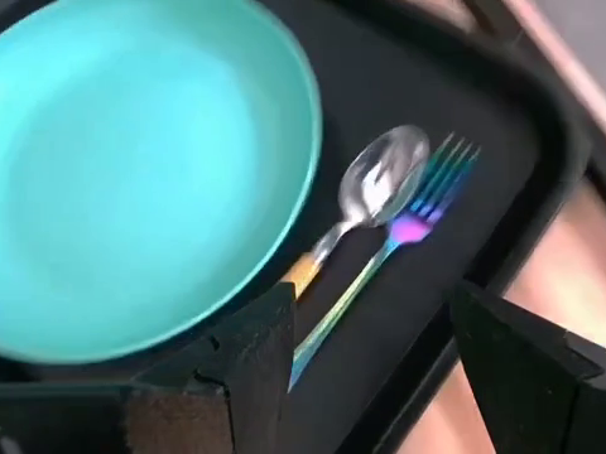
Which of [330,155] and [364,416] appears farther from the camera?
[330,155]

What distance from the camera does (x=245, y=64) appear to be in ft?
0.95

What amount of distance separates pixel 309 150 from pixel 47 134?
0.20m

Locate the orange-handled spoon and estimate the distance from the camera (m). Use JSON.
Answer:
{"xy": [364, 202], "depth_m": 0.247}

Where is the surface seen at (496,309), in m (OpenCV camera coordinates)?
(0.040, 0.017, 0.081)

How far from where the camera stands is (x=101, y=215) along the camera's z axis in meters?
0.28

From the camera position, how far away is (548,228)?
213 millimetres

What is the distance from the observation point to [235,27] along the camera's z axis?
0.29 meters

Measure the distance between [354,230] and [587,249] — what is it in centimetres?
13.6

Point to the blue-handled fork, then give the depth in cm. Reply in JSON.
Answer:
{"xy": [395, 242], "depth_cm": 24.0}

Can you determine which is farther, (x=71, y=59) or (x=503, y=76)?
(x=71, y=59)

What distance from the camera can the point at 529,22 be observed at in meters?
0.27

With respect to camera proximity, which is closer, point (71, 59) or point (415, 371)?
point (415, 371)

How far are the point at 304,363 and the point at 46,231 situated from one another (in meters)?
0.19

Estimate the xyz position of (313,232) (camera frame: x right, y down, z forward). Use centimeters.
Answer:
(0.7, 0.3, 25.1)

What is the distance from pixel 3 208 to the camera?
28.4cm

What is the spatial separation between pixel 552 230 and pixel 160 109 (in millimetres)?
269

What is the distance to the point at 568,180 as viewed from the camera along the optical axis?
21.7 cm

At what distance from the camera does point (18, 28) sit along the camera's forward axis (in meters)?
0.29
